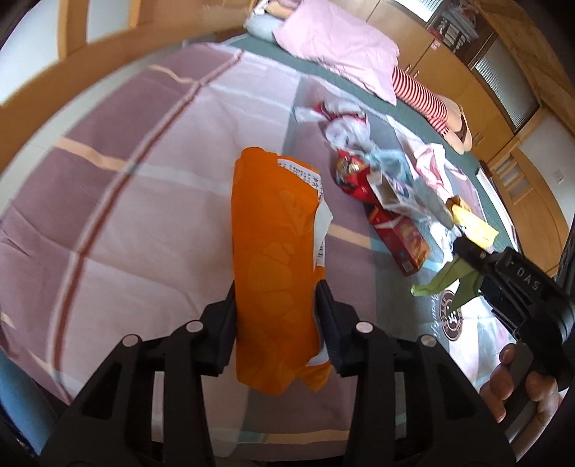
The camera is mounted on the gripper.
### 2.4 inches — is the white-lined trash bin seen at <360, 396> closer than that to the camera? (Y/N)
not in frame

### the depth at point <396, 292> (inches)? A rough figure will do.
9 inches

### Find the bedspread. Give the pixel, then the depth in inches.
<108, 201>, 6 inches

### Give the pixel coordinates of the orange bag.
<275, 252>

